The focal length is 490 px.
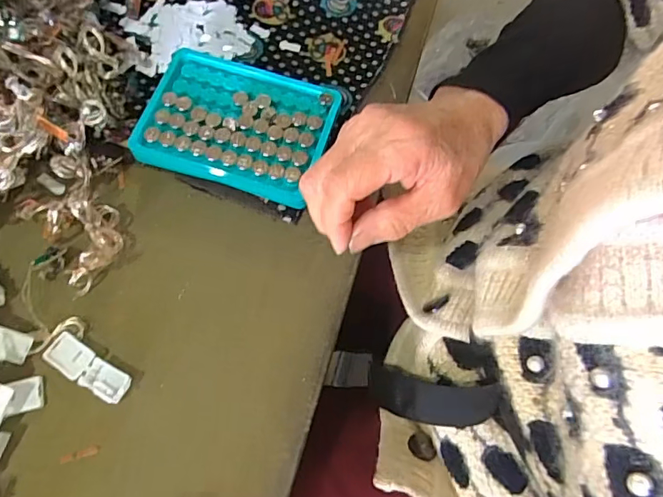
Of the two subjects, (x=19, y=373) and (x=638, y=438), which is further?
(x=19, y=373)

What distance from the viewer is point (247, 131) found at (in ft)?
1.14

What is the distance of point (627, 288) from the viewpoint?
0.599 feet

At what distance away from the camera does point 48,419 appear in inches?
11.65

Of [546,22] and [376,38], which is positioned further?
[376,38]

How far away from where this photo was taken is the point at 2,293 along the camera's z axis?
31.5 centimetres

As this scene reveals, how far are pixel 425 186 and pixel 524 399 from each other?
11.9 centimetres

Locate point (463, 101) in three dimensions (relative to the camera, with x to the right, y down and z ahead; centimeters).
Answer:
(7.7, -8.6, 29.0)

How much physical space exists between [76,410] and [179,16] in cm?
31.7

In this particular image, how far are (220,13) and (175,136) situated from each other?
0.14m

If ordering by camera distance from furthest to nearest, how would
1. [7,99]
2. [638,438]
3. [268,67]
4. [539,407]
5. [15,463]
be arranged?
[268,67] → [7,99] → [15,463] → [539,407] → [638,438]

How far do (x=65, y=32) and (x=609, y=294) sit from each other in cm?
39.4

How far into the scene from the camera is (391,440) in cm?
35.7

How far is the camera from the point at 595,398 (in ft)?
0.65

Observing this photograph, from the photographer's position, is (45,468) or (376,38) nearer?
(45,468)

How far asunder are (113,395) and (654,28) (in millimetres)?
418

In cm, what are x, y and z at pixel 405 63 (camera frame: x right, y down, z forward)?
(6.2, -15.6, 41.6)

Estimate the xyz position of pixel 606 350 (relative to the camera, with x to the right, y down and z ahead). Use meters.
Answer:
(0.102, 0.038, 0.187)

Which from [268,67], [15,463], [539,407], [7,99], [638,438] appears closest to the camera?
[638,438]

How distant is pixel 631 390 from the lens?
17.8 centimetres

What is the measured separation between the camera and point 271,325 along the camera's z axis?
0.33m

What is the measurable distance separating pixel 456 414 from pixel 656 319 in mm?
171

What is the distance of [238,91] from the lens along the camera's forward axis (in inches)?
14.31
